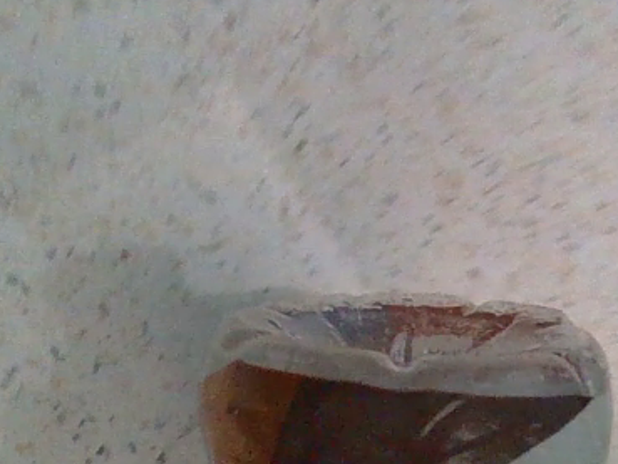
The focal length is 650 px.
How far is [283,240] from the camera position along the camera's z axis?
0.170 meters

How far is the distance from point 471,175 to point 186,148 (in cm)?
7.8

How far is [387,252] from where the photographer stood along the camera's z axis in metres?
0.177

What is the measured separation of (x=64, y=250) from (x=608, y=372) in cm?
15.7

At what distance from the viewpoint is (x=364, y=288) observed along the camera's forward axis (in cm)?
17.4

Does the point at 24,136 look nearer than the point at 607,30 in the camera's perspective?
Yes

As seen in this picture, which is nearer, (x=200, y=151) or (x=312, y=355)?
(x=312, y=355)

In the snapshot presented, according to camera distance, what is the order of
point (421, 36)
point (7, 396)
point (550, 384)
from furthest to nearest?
point (421, 36) > point (7, 396) > point (550, 384)

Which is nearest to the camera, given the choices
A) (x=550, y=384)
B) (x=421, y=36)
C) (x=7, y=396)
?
(x=550, y=384)

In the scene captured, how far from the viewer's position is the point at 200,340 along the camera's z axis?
16.3 cm

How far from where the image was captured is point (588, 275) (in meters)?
0.193

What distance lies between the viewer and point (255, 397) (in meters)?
0.074

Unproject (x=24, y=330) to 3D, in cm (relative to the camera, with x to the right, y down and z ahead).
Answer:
(-6.4, 2.3, 15.4)

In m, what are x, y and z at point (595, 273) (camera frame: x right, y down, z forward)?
(0.089, 0.013, 0.193)

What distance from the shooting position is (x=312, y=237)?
17.2 centimetres

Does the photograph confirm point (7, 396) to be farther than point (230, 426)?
Yes

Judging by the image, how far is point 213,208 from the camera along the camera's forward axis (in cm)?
16.6

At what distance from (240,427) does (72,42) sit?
0.386ft

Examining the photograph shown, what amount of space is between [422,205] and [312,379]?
117mm

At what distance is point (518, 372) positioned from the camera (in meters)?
0.068

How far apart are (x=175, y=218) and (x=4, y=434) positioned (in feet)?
0.202

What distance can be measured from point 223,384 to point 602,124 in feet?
0.540

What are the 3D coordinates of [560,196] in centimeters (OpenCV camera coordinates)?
(7.6, -1.1, 19.2)
